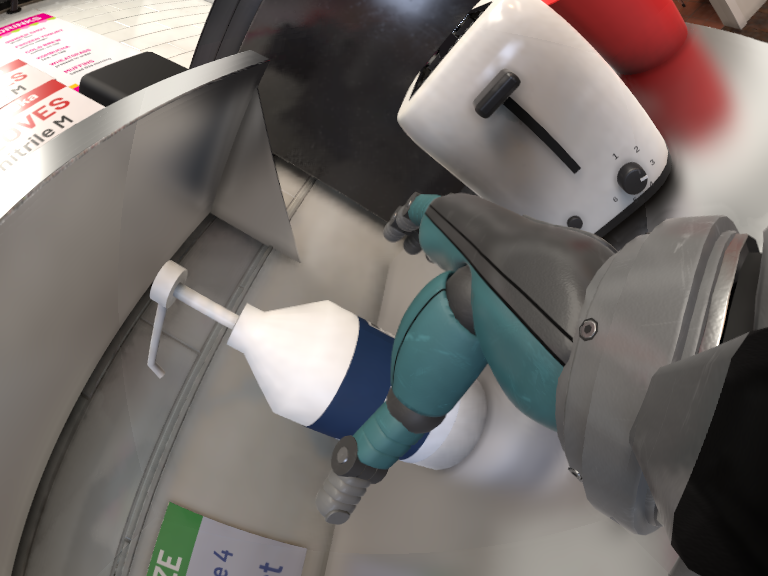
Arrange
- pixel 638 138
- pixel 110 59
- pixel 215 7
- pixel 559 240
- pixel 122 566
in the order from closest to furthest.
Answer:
pixel 559 240
pixel 638 138
pixel 122 566
pixel 215 7
pixel 110 59

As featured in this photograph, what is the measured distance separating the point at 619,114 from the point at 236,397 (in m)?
0.50

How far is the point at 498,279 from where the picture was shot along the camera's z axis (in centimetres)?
7.4

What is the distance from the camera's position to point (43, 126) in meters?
0.13

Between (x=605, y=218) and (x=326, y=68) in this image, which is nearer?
(x=605, y=218)

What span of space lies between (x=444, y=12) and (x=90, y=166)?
1.862ft

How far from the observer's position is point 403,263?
65.9 cm

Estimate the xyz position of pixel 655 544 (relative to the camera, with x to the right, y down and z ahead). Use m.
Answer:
(0.140, 0.133, 0.097)

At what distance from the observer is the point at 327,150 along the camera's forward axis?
0.67 metres

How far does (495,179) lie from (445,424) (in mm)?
190

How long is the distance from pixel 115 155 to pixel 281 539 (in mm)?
441

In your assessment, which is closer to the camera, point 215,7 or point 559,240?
point 559,240

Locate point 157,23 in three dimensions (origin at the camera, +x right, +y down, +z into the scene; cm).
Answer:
(-85.7, -100.1, 79.4)

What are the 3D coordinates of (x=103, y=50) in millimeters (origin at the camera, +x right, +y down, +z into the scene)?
(-822, -696, 568)

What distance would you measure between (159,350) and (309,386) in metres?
0.30

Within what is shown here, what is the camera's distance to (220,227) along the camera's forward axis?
1.776ft

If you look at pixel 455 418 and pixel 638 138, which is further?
pixel 455 418

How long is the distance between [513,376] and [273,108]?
28.17 inches

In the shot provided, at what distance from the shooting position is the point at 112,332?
33.0 cm

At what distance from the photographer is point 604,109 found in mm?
172

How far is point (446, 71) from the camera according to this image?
0.613 ft

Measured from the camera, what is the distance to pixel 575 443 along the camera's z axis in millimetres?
49

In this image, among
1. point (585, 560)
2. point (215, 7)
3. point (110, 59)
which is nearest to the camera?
point (585, 560)
